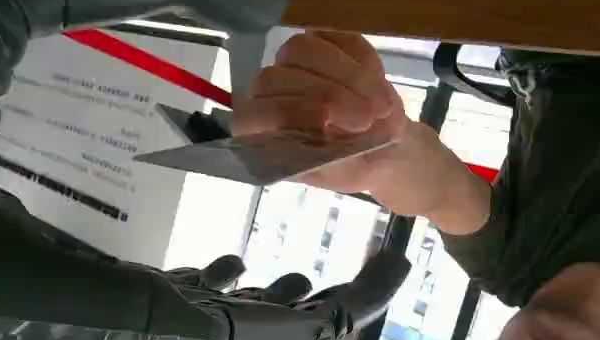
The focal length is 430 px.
The depth at the surface at (386, 17) is 14.3 centimeters.
A straight line from the surface at (482, 18) to the surface at (440, 21) would be 1.2 centimeters long.
With the surface at (440, 21) set to zero depth, the surface at (187, 50) sits at 328.0 centimeters.
From where the picture was taken, the surface at (159, 38) is about 353.3 centimeters away.
Between the surface at (198, 58) and the surface at (482, 18), the one lying at greater depth is the surface at (198, 58).
From the look of it, the surface at (400, 2) is 14.1 centimeters from the camera.
The distance separating the surface at (198, 58) and the surface at (386, 17) is roughly 342.8 centimeters.
